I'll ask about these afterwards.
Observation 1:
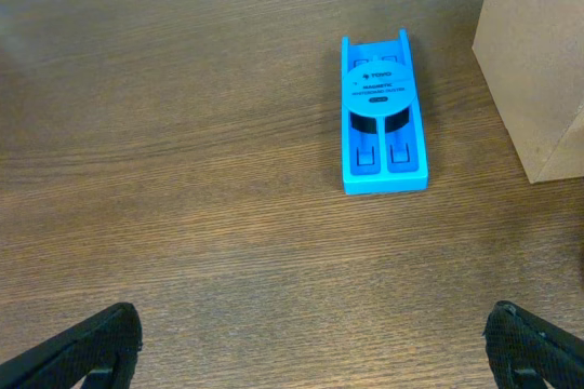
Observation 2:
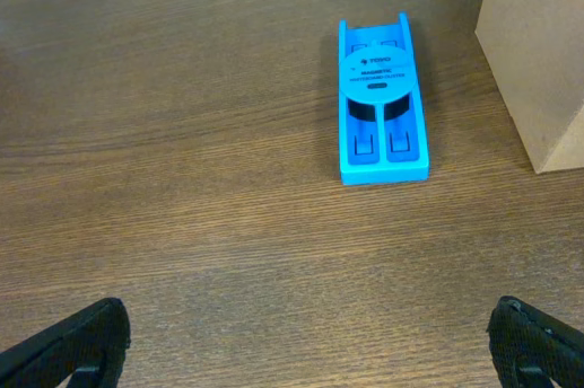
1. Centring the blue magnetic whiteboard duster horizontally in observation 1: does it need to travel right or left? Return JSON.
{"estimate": "left"}
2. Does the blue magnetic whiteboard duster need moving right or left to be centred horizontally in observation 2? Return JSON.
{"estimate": "left"}
